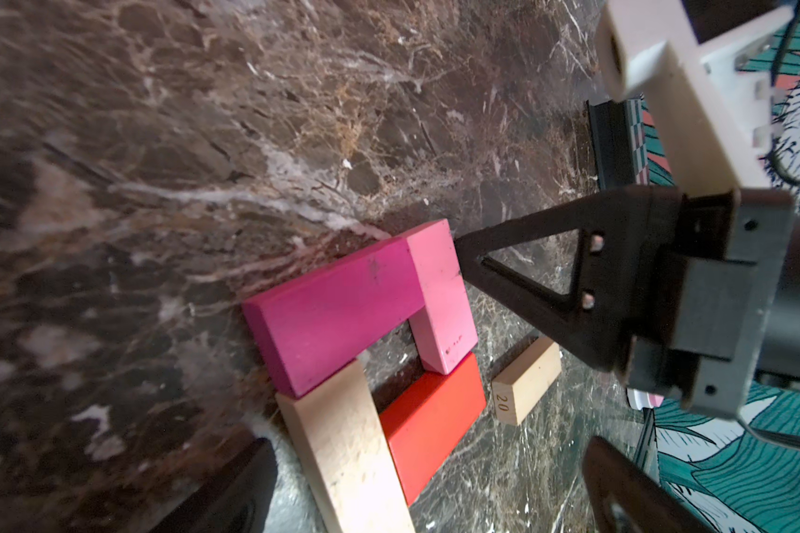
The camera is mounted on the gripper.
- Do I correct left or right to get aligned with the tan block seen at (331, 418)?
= left
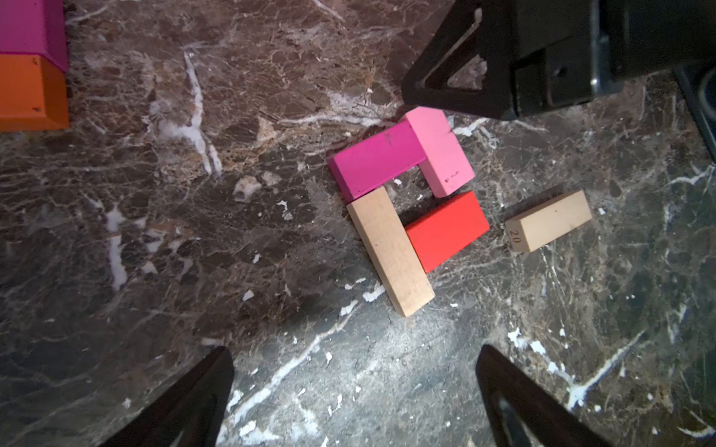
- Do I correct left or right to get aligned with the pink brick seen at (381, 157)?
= right
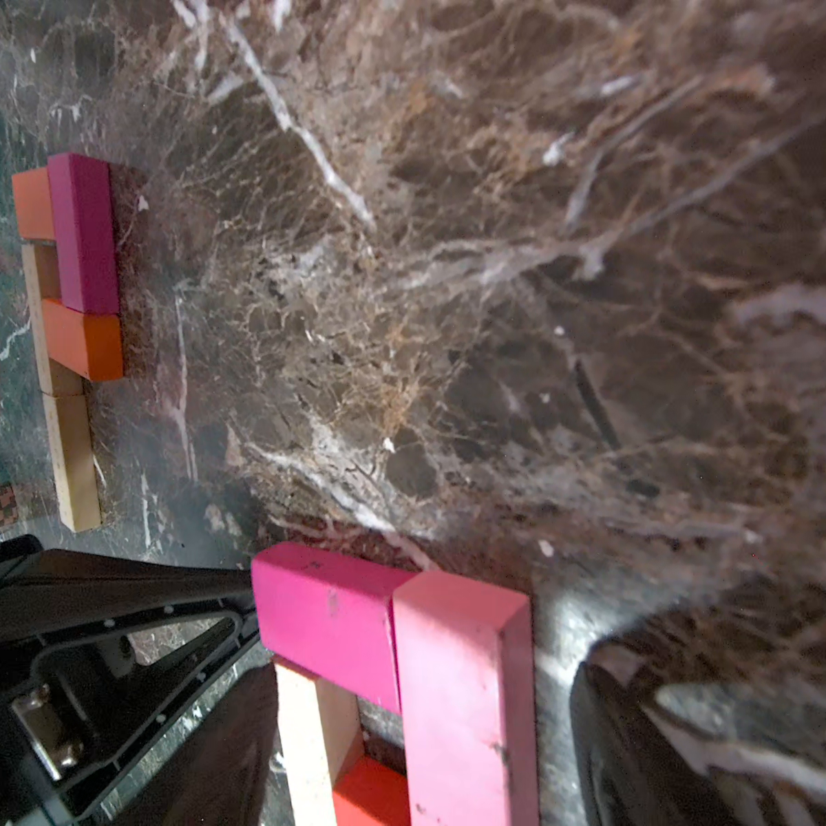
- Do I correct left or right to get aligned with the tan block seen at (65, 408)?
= left
